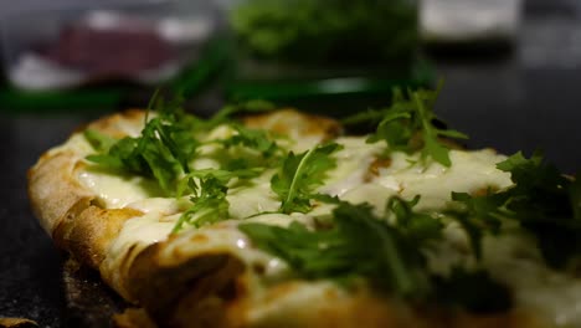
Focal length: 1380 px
Query: Estimate how far from the lens the arugula leaf at (x=380, y=256) is.
Result: Somewhere near 0.464 meters.
